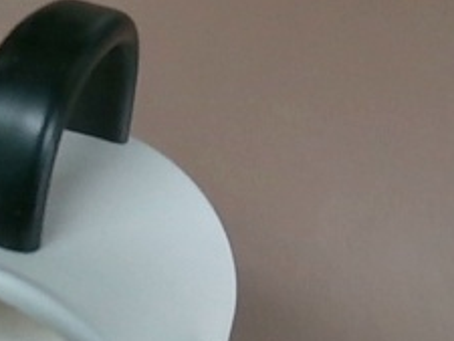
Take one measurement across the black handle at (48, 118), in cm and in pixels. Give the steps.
True size ≈ 4.6 cm
Edges: (16, 248), (78, 1)
Apparent size = √((78 - 16)² + (248 - 1)²) = 255 px
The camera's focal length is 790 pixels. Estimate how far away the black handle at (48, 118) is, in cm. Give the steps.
Distance = focal length × true size / apparent size = 790 × 4.6 / 255 = 14.3 cm
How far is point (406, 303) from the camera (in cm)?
51.4
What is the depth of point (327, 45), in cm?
50.4
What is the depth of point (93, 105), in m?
0.171
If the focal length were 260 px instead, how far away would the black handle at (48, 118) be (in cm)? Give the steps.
Distance = focal length × true size / apparent size = 260 × 4.6 / 255 = 4.7 cm
